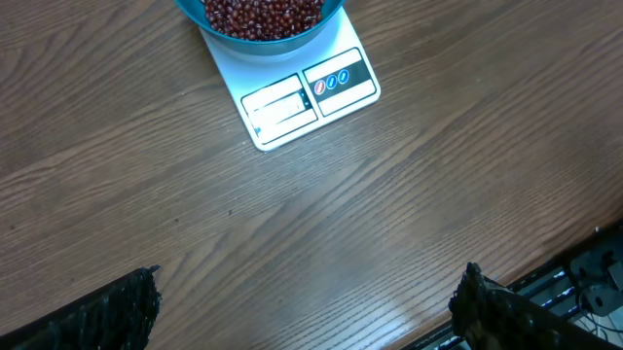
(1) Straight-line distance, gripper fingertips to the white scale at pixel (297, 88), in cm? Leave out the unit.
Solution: 27.7
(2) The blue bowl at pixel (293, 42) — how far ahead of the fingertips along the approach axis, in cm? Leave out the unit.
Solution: 23.2
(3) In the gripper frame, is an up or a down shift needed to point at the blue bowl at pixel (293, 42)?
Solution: up
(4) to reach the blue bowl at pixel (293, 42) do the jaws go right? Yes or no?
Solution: no
